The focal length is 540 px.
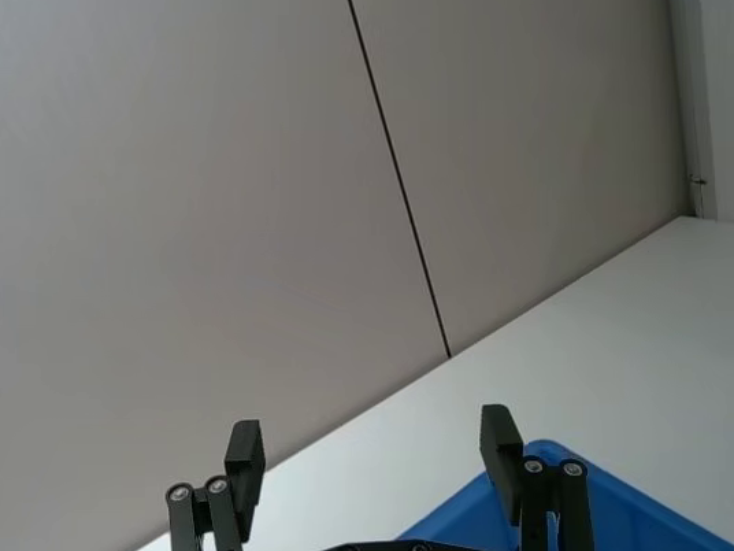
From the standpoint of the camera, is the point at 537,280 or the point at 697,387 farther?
the point at 537,280

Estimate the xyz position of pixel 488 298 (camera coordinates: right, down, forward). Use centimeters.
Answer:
(14.2, 2.6, 64.4)

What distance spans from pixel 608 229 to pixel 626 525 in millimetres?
483

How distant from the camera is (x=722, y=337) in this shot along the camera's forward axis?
1.722 ft

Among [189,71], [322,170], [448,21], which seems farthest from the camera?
[448,21]

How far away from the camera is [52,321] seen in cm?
42.2

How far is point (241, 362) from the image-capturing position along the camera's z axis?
1.669 ft

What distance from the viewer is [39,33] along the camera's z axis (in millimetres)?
377

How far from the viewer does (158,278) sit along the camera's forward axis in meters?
0.456

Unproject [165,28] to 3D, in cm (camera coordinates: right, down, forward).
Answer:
(-16.3, -19.9, 41.7)

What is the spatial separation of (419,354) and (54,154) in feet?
1.339

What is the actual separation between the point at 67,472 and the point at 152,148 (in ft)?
0.922

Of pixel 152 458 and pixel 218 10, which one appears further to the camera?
pixel 152 458

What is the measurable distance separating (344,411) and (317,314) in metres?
0.114

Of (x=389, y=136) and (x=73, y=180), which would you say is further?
(x=389, y=136)

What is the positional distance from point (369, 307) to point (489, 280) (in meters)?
0.161

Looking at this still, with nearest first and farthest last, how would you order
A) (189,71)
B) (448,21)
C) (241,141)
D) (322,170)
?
(189,71)
(241,141)
(322,170)
(448,21)

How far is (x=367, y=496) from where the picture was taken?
46.5cm

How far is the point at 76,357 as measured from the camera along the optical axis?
0.436m

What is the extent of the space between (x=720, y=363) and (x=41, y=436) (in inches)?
23.08

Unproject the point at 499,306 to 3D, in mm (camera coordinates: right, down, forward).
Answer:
(157, 36, 655)

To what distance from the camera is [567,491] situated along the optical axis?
0.154 m

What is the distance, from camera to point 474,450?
482 mm
